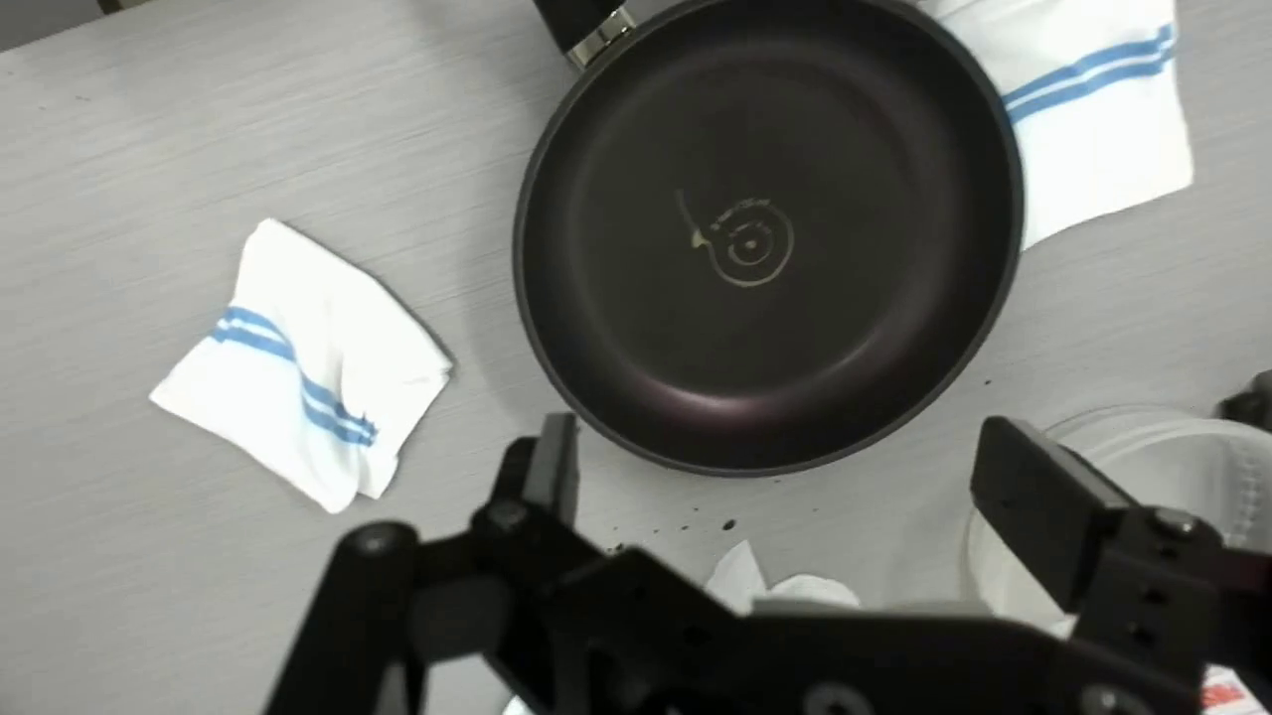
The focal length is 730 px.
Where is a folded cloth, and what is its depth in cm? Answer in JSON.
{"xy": [318, 367], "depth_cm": 46.3}
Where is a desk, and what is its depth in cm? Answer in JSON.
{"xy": [148, 556], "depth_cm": 56.3}
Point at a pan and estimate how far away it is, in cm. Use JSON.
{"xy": [774, 327], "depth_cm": 49.9}
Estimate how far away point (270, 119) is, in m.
0.432
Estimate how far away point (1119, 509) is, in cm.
12.4
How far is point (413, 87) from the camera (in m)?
0.430
